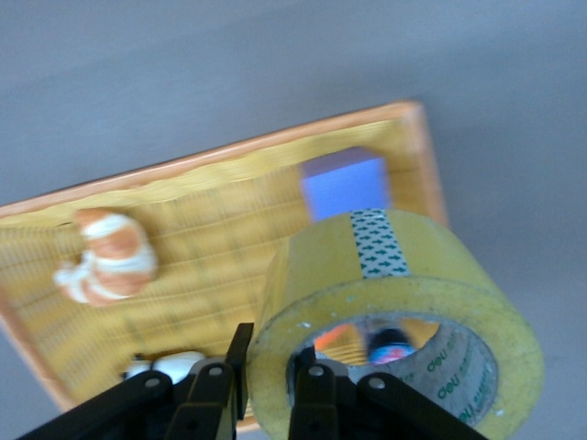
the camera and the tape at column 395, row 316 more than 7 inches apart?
no
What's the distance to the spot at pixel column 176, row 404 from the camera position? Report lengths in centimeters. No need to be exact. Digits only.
11
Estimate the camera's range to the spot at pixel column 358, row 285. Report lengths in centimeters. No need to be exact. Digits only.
11
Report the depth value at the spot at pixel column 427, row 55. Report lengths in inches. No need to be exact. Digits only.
12
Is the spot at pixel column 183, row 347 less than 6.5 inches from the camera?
no
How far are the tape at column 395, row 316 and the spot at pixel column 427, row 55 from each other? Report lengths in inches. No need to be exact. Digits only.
11
